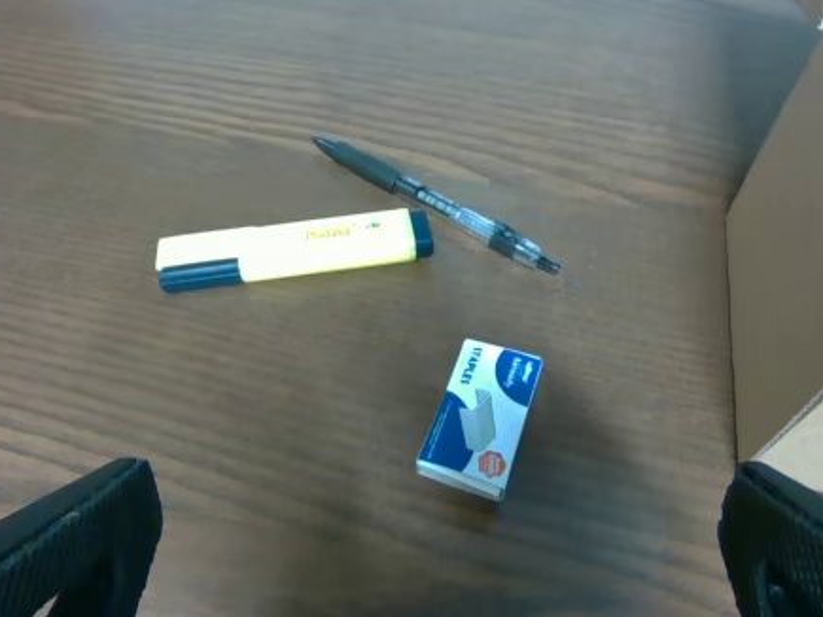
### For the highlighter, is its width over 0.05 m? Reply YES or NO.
NO

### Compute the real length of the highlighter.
~0.116 m

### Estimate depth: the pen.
~0.279 m

